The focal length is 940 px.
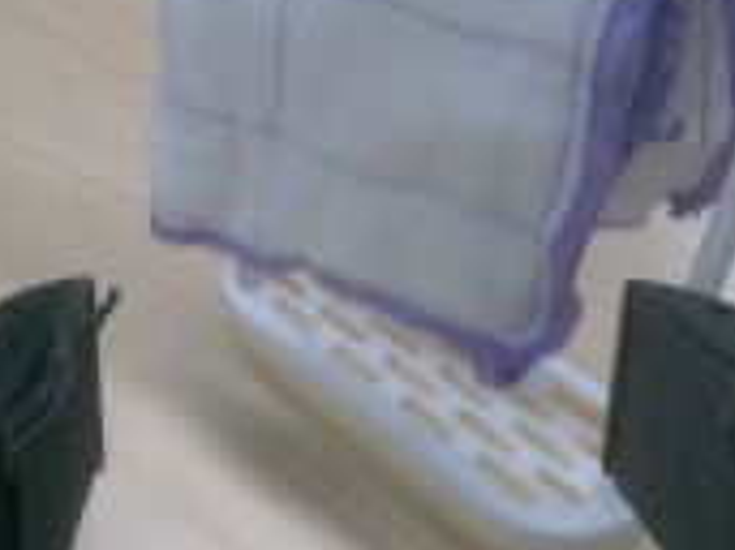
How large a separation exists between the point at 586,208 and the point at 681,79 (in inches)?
1.20

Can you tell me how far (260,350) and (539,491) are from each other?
103 mm

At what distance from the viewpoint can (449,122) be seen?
20.6 cm

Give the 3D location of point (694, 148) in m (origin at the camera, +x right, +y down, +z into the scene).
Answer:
(0.069, -0.027, 0.208)

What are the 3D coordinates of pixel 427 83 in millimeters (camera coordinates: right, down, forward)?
(12, -41, 205)

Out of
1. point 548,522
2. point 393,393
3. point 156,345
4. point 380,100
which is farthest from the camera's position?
point 156,345

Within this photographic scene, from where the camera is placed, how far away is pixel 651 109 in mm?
188

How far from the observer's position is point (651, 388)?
0.322 feet

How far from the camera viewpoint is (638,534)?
276 mm

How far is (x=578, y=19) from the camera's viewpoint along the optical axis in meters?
0.18

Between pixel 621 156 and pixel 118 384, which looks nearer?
pixel 621 156

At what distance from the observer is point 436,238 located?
0.749ft

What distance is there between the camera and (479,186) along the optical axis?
0.21 meters

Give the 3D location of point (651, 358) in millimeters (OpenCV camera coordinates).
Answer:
(28, 8, 98)

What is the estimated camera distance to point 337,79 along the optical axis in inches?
8.66

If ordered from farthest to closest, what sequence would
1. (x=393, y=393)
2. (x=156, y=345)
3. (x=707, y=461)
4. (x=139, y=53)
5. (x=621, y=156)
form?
(x=139, y=53)
(x=156, y=345)
(x=393, y=393)
(x=621, y=156)
(x=707, y=461)

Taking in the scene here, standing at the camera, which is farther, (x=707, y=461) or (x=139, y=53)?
(x=139, y=53)

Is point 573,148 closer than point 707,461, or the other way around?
point 707,461

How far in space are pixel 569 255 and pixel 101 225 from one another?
0.766 ft

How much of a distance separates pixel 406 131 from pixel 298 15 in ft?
0.12

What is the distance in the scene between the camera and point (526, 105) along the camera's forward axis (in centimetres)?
19.2

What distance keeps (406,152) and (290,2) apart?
4.4 centimetres

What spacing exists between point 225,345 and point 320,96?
0.14 m
